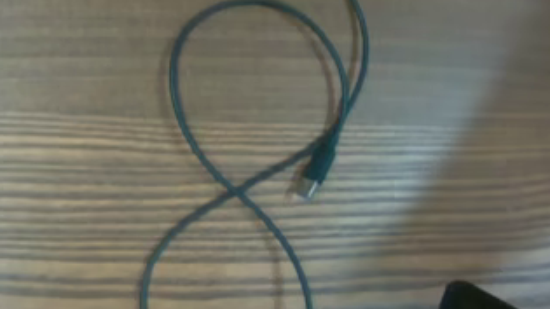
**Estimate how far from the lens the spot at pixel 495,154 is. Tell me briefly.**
Roughly 47.3 cm.

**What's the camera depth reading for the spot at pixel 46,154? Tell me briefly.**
Roughly 34.4 cm from the viewpoint.

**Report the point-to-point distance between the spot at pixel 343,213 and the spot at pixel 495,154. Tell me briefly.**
~13.8 cm

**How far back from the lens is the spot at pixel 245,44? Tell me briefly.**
Depth: 40.2 cm.

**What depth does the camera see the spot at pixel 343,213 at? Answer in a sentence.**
It's about 42.0 cm away.

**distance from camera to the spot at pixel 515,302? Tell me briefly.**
46.8 cm from the camera.

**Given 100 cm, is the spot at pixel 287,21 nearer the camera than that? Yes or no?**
Yes.

